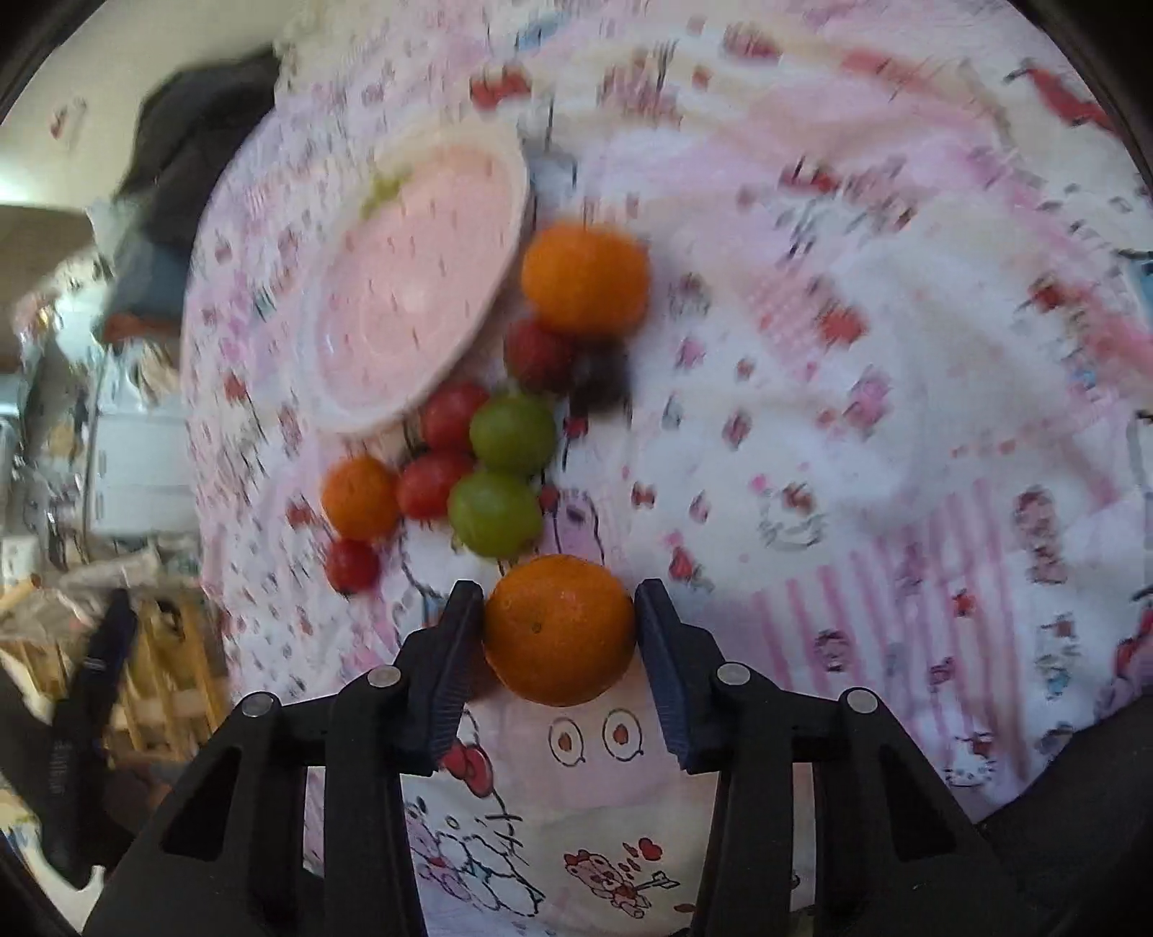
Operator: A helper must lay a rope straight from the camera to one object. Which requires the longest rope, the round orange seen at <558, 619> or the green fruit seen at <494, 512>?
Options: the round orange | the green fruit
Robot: the green fruit
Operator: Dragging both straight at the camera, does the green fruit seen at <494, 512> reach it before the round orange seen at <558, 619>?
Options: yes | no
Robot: no
